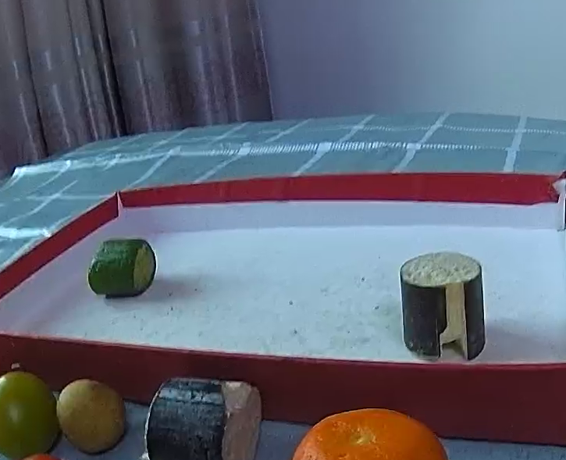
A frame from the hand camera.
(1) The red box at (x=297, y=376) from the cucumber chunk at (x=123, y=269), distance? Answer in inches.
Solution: 6.3in
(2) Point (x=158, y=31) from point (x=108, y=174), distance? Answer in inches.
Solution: 27.7in
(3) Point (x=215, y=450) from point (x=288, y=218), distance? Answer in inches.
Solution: 9.0in
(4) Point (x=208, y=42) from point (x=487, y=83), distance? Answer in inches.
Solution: 26.6in
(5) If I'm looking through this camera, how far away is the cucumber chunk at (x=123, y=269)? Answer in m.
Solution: 0.319m
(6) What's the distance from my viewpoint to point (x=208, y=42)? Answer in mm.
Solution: 1406mm
